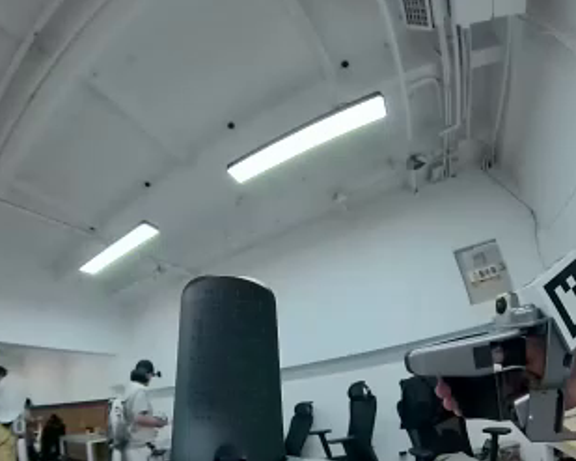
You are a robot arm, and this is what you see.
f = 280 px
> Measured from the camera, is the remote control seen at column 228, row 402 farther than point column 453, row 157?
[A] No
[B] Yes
A
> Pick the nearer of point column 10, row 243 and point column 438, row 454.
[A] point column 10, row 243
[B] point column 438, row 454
B
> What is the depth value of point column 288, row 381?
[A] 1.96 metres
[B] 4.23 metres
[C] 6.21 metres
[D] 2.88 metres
D
